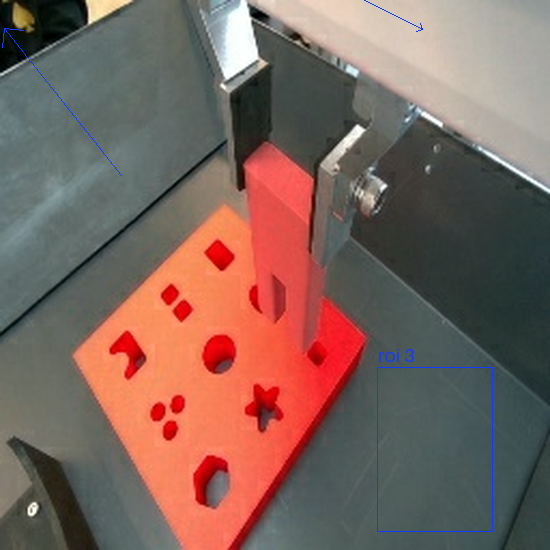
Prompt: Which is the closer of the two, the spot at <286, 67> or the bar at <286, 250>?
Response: the bar at <286, 250>

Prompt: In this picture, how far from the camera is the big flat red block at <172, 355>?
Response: 358 millimeters

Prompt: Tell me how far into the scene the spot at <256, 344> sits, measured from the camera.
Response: 359 millimeters

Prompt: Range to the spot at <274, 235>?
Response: 154 millimeters

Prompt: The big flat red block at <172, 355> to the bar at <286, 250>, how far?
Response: 245 millimeters

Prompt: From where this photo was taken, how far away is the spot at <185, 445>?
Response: 316 millimeters

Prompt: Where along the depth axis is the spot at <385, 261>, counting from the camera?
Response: 450 millimeters

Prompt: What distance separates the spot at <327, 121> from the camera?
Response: 420 millimeters

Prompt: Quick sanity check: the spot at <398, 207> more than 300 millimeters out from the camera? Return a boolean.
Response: true

